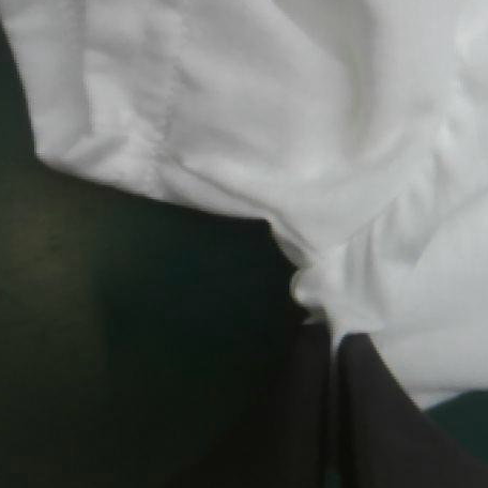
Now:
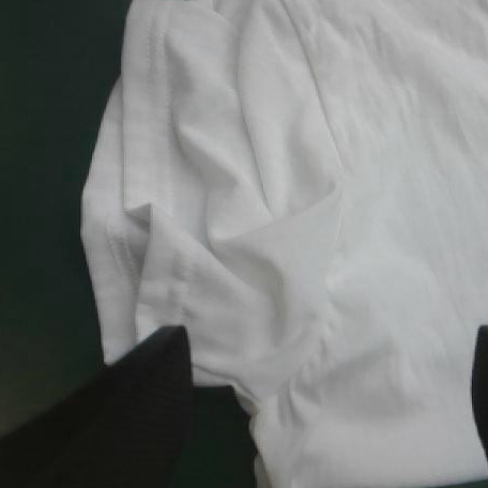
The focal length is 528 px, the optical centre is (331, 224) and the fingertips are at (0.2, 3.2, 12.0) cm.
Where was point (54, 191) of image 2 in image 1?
out of view
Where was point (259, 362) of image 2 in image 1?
[319, 186]
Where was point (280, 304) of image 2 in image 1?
[365, 81]
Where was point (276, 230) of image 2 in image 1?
out of view
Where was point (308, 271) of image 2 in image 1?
[421, 12]
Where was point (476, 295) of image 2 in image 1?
out of view
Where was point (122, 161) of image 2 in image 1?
out of view
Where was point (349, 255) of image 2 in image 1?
out of view
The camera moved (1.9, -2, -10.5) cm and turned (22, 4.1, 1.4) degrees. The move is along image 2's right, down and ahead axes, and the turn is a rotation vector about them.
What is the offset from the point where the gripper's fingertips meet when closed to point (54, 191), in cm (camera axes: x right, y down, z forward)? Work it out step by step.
Match in image 1: out of view, so can't triangulate
Depth by eye ≈ 22.4 cm
Right of the camera ≈ -11.6 cm
Down from the camera ≈ -1.4 cm
From the fingertips = (right, down, depth) - fingertips = (-11.6, -1.4, 22.4) - (0.2, 3.2, 12.0) = (-11.8, -4.6, 10.4) cm
Would closing now pinch that exact spot? no
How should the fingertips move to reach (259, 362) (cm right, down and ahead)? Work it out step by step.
Match in image 1: (319, 186)
Lens distortion: small
Corrected for the turn = (319, 186) rotated by (-22, -4.1, -1.4) degrees = (281, 396)
Shift in y = 396 - 362 = 34 px
Pixels from centre = 396 - 224 = 172 px
Depth = (focal length * move down - pixels from centre * move ahead) / shift = (528 * (-2) - 172 * (-10.5)) / 34 = (-1056 - (-1806)) / 34 = 750 / 34 = 22.1 cm
Right of the camera = (x - centre x) * depth / focal length = (259 - 331) * 22.1 / 528 = -3.0 cm
Down from the camera = (y - centre y) * depth / focal length = (362 - 224) * 22.1 / 528 = 5.8 cm
From the fingertips = (right, down, depth) - fingertips = (-3.0, 5.8, 22.1) - (0.2, 3.2, 12.0) = (-3.2, 2.6, 10.1) cm
Would closing now pinch that exact spot? no
